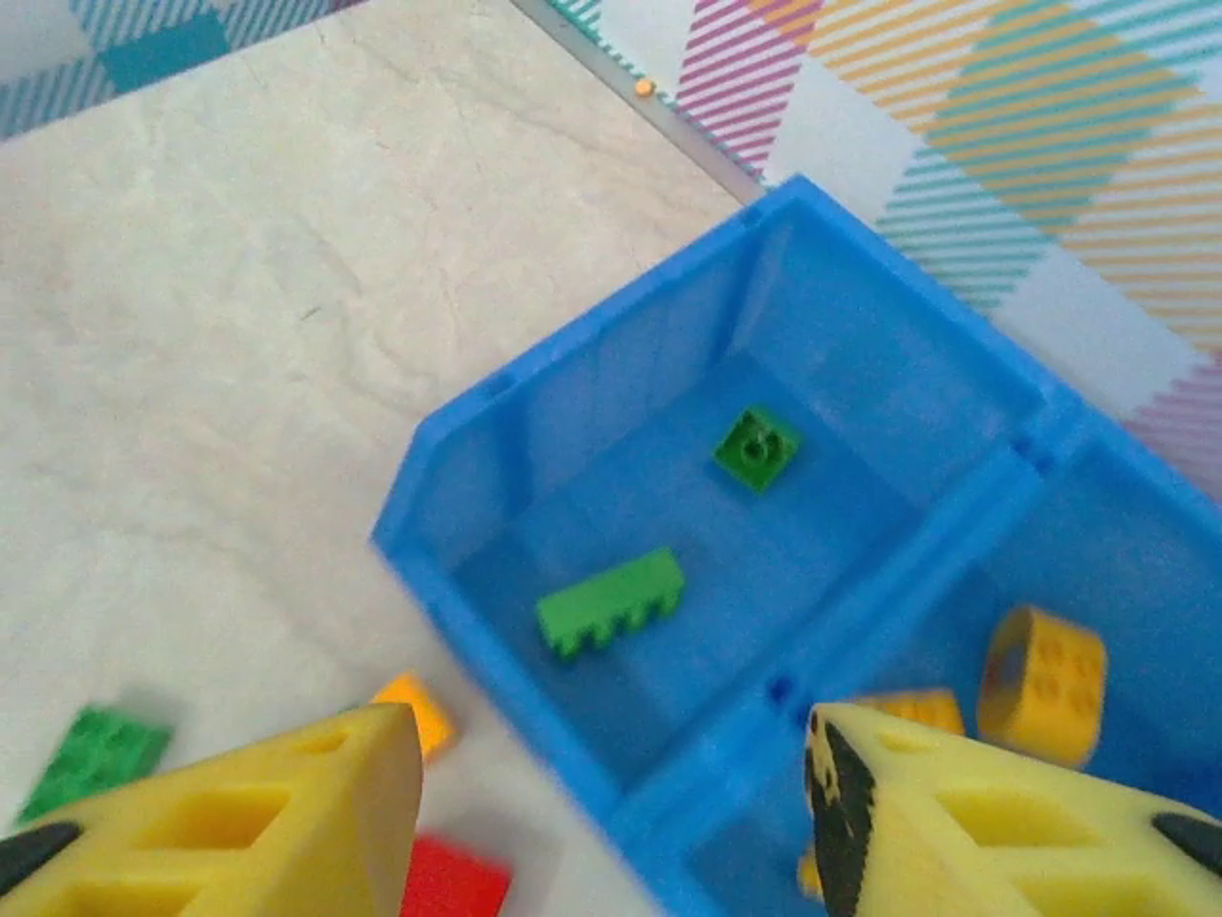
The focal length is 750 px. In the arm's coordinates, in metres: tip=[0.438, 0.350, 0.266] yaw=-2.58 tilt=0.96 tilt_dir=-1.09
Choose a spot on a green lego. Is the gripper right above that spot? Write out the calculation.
Green lego: at (638, 591)
Where the gripper would land: (547, 827)
Error right in the picture ~ 0.035 m
Error up in the picture ~ 0.089 m
Picture right, in the arm's axes = (cos(yaw), sin(yaw)) = (cos(-2.58), sin(-2.58)) = (-0.846, -0.533)
Picture up, in the arm's axes = (-sin(yaw), cos(yaw)) = (0.533, -0.846)
Move = error right * picture right + error up * picture up = 0.035 * (-0.846, -0.533) + 0.089 * (0.533, -0.846) = (0.018, -0.094) m
Goal = tip + move = (0.438, 0.350) + (0.018, -0.094) = (0.456, 0.256) m
Distance to move = sqrt(0.018**2 + (-0.094)**2) = 0.096 m
Lined up (within 0.02 m)? 0.096 >= 0.02, so no
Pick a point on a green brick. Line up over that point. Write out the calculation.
Green brick: at (757, 447)
Where the gripper would land: (547, 827)
Error right in the picture ~ 0.099 m
Error up in the picture ~ 0.169 m
Picture right, in the arm's axes = (cos(yaw), sin(yaw)) = (cos(-2.58), sin(-2.58)) = (-0.846, -0.533)
Picture up, in the arm's axes = (-sin(yaw), cos(yaw)) = (0.533, -0.846)
Move = error right * picture right + error up * picture up = 0.099 * (-0.846, -0.533) + 0.169 * (0.533, -0.846) = (0.006, -0.196) m
Goal = tip + move = (0.438, 0.350) + (0.006, -0.196) = (0.444, 0.154) m
Distance to move = sqrt(0.006**2 + (-0.196)**2) = 0.196 m
Lined up to begin with (within 0.02 m)? 0.196 >= 0.02, so no
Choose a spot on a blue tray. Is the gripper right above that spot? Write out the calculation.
Blue tray: at (957, 488)
Where the gripper would land: (547, 827)
Error right in the picture ~ 0.140 m
Error up in the picture ~ 0.104 m
Picture right, in the arm's axes = (cos(yaw), sin(yaw)) = (cos(-2.58), sin(-2.58)) = (-0.846, -0.533)
Picture up, in the arm's axes = (-sin(yaw), cos(yaw)) = (0.533, -0.846)
Move = error right * picture right + error up * picture up = 0.140 * (-0.846, -0.533) + 0.104 * (0.533, -0.846) = (-0.063, -0.163) m
Goal = tip + move = (0.438, 0.350) + (-0.063, -0.163) = (0.375, 0.187) m
Distance to move = sqrt((-0.063)**2 + (-0.163)**2) = 0.175 m
Lined up (within 0.02 m)? 0.175 >= 0.02, so no
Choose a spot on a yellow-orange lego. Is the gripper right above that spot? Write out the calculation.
Yellow-orange lego: at (1045, 669)
Where the gripper would land: (547, 827)
Error right in the picture ~ 0.204 m
Error up in the picture ~ 0.056 m
Picture right, in the arm's axes = (cos(yaw), sin(yaw)) = (cos(-2.58), sin(-2.58)) = (-0.846, -0.533)
Picture up, in the arm's axes = (-sin(yaw), cos(yaw)) = (0.533, -0.846)
Move = error right * picture right + error up * picture up = 0.204 * (-0.846, -0.533) + 0.056 * (0.533, -0.846) = (-0.143, -0.156) m
Goal = tip + move = (0.438, 0.350) + (-0.143, -0.156) = (0.295, 0.194) m
Distance to move = sqrt((-0.143)**2 + (-0.156)**2) = 0.212 m
Lined up (within 0.02 m)? 0.212 >= 0.02, so no
